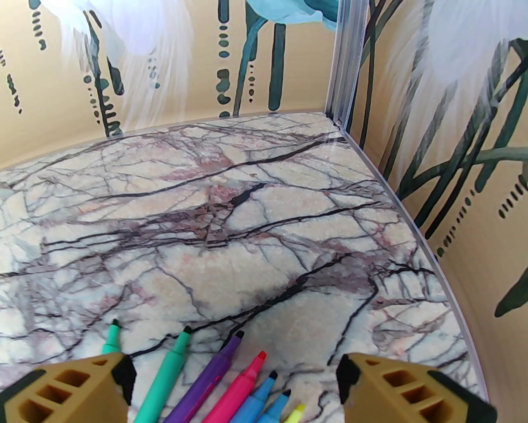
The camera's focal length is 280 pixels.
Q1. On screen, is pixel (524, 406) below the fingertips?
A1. yes

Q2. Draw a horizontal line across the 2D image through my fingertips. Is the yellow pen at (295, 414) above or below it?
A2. below

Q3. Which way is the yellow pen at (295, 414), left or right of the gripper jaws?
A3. right

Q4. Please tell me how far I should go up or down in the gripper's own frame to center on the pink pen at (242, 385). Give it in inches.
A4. 3.9 down

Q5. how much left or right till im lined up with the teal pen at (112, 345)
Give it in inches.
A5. 4.0 to the left

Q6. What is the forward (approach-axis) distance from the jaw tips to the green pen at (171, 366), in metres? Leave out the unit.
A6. 0.049

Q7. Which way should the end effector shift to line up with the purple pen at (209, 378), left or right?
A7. left

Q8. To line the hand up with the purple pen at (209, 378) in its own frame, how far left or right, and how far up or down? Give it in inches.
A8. 0.9 to the left, 3.9 down

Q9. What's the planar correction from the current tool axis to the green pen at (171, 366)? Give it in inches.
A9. 2.0 to the left, 3.8 down

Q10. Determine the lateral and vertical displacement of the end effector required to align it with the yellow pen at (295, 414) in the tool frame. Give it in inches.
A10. 1.5 to the right, 4.4 down

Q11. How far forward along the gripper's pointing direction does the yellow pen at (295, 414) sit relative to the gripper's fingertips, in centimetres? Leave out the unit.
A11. 1.3

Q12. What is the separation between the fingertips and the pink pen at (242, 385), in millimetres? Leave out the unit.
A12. 105

